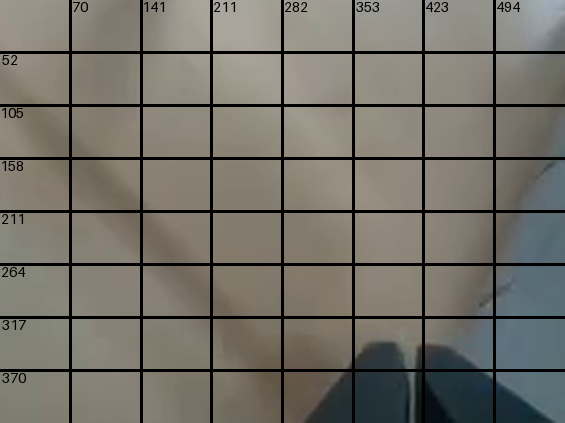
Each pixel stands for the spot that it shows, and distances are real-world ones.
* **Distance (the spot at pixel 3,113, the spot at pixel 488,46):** 9 cm
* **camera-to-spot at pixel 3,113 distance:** 14 cm
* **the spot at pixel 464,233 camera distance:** 16 cm
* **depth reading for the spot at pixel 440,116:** 16 cm
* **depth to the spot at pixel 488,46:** 17 cm
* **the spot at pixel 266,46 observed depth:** 16 cm
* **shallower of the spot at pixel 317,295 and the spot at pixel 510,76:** the spot at pixel 317,295
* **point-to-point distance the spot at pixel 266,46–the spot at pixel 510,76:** 5 cm
